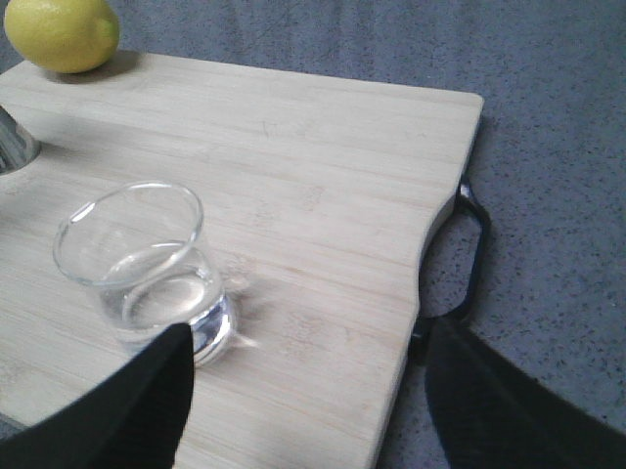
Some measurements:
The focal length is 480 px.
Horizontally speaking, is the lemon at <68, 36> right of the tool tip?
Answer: no
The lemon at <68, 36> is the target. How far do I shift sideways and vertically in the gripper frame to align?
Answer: The alignment correction needed for the lemon at <68, 36> in gripper coordinates is 6.8 inches to the left and 3.0 inches up.
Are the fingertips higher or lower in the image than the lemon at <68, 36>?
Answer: The fingertips are lower in the image.
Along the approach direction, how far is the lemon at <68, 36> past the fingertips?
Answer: To be level with the lemon at <68, 36>, the gripper must still advance 10.7 inches.
